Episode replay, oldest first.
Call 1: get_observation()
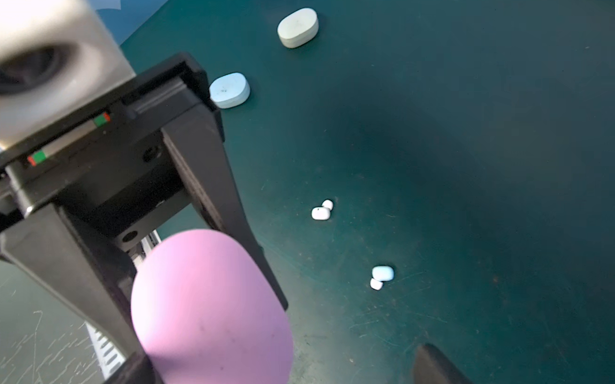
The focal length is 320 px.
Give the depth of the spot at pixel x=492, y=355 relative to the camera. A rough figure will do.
about 32 cm
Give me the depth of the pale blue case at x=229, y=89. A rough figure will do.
about 45 cm
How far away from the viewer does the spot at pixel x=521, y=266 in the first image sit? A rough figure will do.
about 34 cm
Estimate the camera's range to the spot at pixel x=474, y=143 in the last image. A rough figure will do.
about 38 cm
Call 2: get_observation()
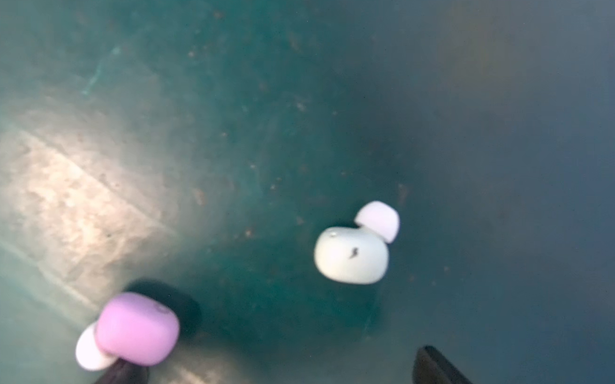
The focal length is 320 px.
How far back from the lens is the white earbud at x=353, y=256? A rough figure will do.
about 9 cm
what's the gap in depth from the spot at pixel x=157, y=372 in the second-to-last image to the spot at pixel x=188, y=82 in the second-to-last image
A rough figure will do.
about 4 cm
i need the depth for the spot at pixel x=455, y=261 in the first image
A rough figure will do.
about 35 cm
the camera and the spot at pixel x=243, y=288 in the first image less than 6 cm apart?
no
